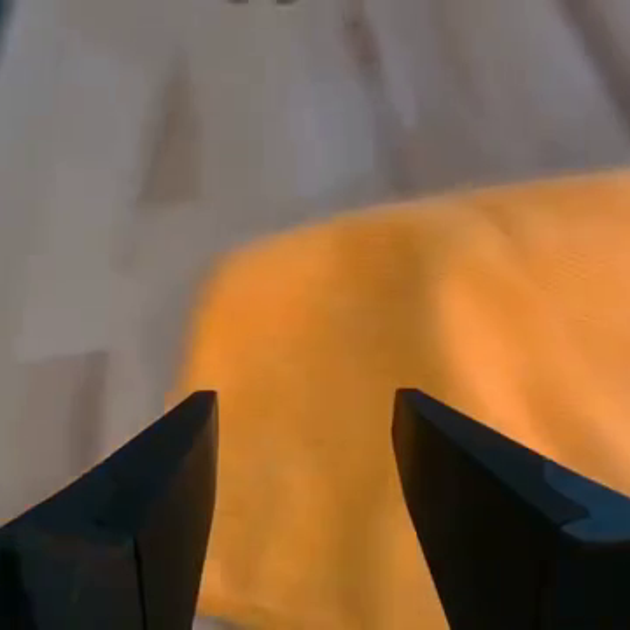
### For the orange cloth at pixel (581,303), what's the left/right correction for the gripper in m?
It's 0.096 m right.

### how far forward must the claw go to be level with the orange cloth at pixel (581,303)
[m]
0.081 m ahead.

